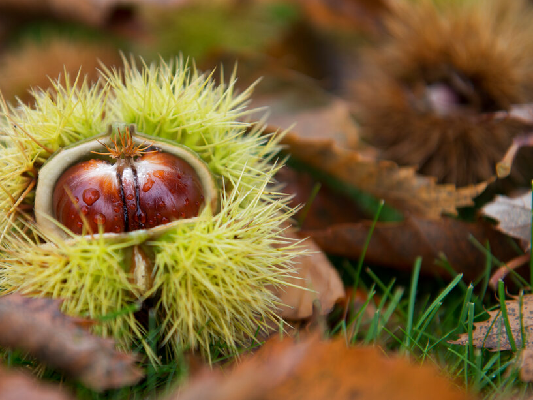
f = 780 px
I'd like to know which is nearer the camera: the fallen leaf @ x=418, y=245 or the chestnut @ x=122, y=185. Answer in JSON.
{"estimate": "chestnut"}
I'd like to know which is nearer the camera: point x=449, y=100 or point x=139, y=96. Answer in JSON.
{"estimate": "point x=139, y=96"}
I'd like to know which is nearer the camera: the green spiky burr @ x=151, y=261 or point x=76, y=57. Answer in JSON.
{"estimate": "green spiky burr @ x=151, y=261"}
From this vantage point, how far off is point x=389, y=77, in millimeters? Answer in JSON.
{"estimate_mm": 243}
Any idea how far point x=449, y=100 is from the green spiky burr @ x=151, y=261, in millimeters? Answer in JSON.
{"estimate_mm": 122}
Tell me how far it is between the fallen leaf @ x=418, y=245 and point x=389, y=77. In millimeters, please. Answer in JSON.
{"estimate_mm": 71}
